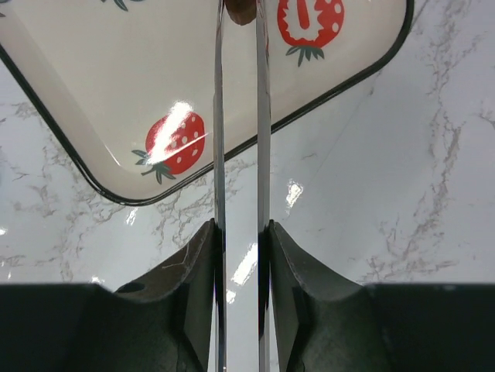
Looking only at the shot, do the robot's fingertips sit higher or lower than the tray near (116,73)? lower
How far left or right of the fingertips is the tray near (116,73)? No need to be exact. left: 0.10 m
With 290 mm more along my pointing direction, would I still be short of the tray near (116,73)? nope
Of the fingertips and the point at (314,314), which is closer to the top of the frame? the fingertips
